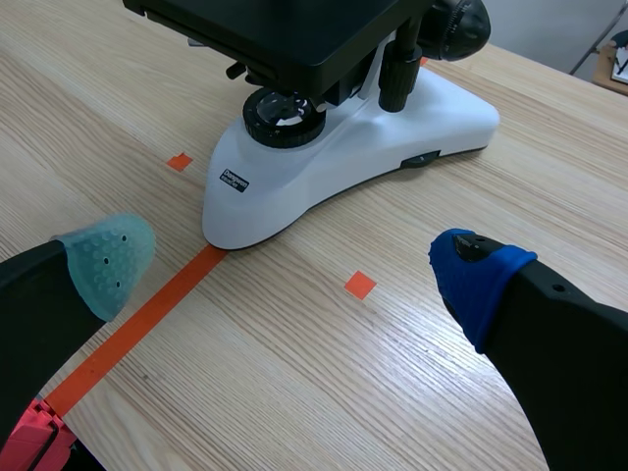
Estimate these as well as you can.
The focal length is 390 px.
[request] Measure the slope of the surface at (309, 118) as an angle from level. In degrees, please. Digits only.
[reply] 20
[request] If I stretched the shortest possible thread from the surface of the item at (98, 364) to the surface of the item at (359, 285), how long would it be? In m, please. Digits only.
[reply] 0.104
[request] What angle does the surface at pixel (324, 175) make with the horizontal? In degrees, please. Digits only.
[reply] 85
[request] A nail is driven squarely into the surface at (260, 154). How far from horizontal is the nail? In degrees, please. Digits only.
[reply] 58
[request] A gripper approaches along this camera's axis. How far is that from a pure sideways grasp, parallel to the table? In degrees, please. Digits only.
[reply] 58
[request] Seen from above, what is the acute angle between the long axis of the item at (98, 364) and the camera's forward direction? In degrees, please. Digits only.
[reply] 36
